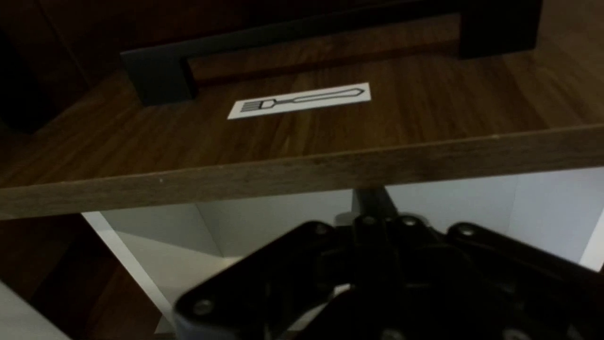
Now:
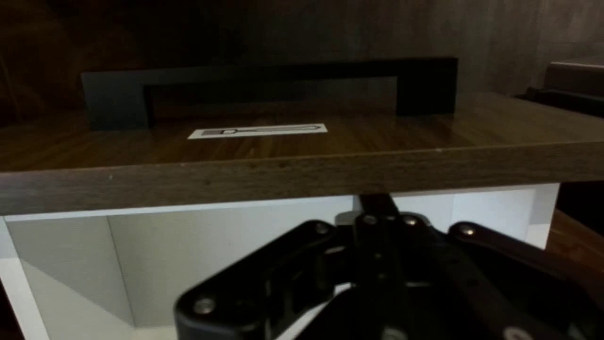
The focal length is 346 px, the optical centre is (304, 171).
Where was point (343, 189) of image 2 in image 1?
moved
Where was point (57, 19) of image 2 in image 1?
out of view
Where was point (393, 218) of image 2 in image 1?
on the gripper
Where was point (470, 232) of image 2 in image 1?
on the gripper
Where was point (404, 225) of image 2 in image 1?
on the gripper
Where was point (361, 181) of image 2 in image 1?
moved
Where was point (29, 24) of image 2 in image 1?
out of view
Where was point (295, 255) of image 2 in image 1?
on the gripper
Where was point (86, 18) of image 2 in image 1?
out of view
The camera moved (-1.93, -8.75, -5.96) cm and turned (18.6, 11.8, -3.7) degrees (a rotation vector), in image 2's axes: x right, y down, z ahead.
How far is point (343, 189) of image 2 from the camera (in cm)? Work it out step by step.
Match in image 1: it moved, so can't triangulate
Depth ≈ 15.0 cm
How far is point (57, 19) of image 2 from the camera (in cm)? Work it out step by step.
Match in image 1: out of view, so can't triangulate
Depth ≈ 34.2 cm
